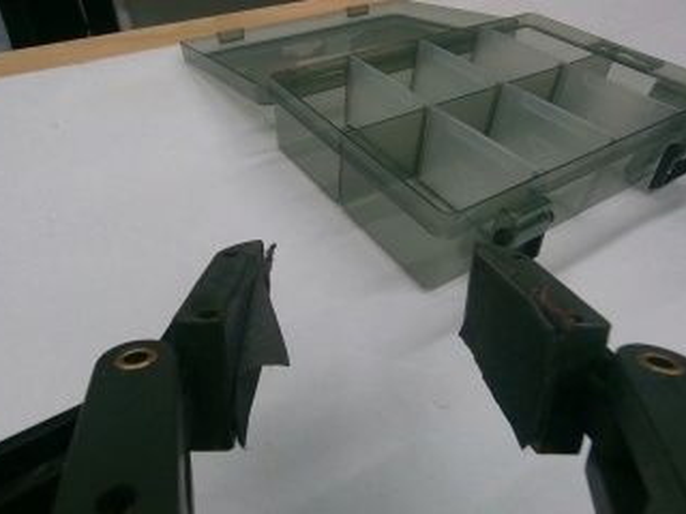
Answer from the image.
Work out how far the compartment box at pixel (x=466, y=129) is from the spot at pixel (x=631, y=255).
It comes to 3.7 in.
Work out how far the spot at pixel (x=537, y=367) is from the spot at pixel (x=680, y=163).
It comes to 8.8 in.
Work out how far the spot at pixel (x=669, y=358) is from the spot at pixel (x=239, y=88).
It comes to 10.7 in.
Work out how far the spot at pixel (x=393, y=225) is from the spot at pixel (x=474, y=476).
It comes to 3.7 in.
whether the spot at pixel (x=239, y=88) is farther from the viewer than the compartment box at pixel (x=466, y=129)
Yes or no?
Yes
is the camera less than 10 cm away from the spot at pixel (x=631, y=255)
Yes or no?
No
